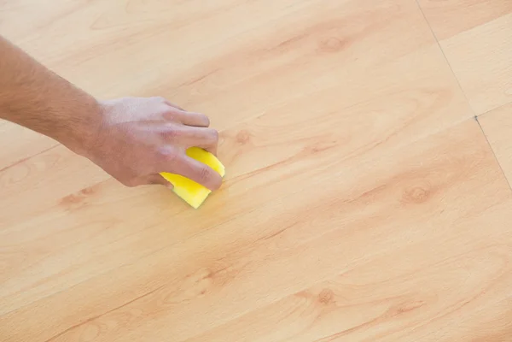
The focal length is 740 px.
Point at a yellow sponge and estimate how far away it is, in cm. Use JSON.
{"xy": [189, 185], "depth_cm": 94.2}
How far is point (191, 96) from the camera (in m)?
1.01
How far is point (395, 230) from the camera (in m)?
0.94
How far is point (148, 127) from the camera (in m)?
0.92
